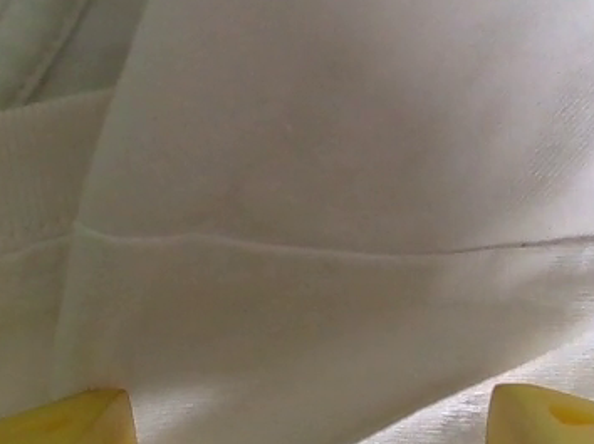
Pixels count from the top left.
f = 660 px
Find the distance between the point at [98, 396] and the point at [304, 349]. I need it in meters. Roughly is fine. 0.03 metres
Please tell me the depth of the point at [304, 349] as seen from the camera. I need it in meters. Roughly is fine. 0.10 metres
Find the distance between the point at [146, 34] and the camera. I need it in meters. Roughly is fine. 0.09 metres
Please tell me the depth of the point at [255, 41] as seen from the camera. I need it in meters. Roughly is fine. 0.09 metres
distance camera the point at [19, 77]
I need it in meters. Roughly is fine. 0.09 metres
What is the distance between the camera and the point at [541, 32] in meters? Roughly is fine. 0.10 metres
depth of the point at [69, 377]
I need it in meters. Roughly is fine. 0.10 metres
